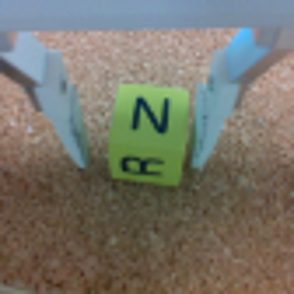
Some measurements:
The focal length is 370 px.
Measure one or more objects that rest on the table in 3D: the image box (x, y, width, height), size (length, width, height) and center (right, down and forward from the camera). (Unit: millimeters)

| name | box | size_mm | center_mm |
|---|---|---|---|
| yellow-green letter cube | [108, 84, 81, 102] | [35, 32, 40] | [2, -4, 178] |

